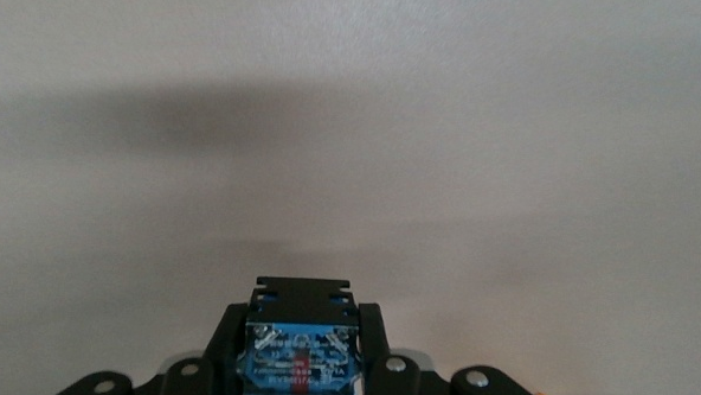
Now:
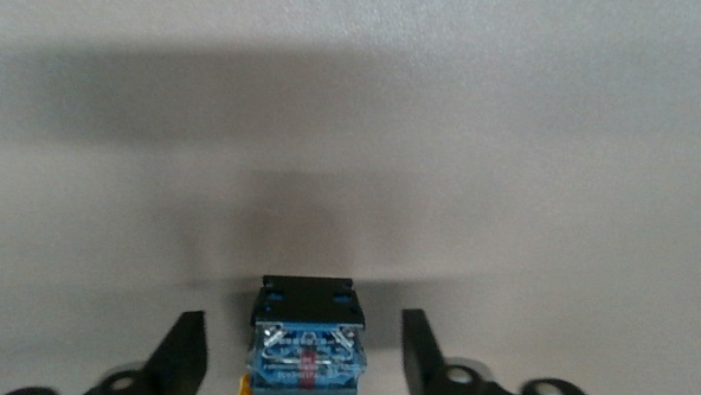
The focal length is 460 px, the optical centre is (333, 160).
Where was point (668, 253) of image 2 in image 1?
[573, 202]
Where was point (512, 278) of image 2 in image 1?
[458, 229]
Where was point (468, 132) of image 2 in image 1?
[413, 124]
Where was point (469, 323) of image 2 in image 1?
[431, 265]
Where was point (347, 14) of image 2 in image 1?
[320, 50]
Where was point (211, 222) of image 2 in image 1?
[236, 203]
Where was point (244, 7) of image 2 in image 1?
[249, 51]
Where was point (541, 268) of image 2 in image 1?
[480, 220]
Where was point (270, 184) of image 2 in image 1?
[276, 172]
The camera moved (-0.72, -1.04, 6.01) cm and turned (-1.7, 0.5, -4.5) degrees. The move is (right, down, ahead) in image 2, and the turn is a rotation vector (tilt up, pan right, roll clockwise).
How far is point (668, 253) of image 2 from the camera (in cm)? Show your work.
Same point in image 1: (573, 202)
Lens distortion: small
Without the rotation = (573, 202) rotated by (1.7, -0.5, 4.5) degrees = (564, 207)
Parallax in x = 564 − 668 = -104 px
Pixels from centre = 564 − 333 = 231 px
Depth = (focal length × move right − pixels from centre × move ahead) ÷ parallax = (460 × (-0.72) − 231 × 6.01) ÷ (-104) = (-331.2 − 1388.31) ÷ (-104) = -1719.51 ÷ (-104) = 16.5 cm
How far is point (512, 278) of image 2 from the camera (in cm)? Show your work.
Same point in image 1: (458, 229)
Lens distortion: small
Without the rotation = (458, 229) rotated by (1.7, -0.5, 4.5) degrees = (448, 224)
Parallax in x = 448 − 512 = -64 px
Pixels from centre = 448 − 333 = 115 px
Depth = (focal length × move right − pixels from centre × move ahead) ÷ parallax = (460 × (-0.72) − 115 × 6.01) ÷ (-64) = (-331.2 − 691.15) ÷ (-64) = -1022.35 ÷ (-64) = 16.0 cm
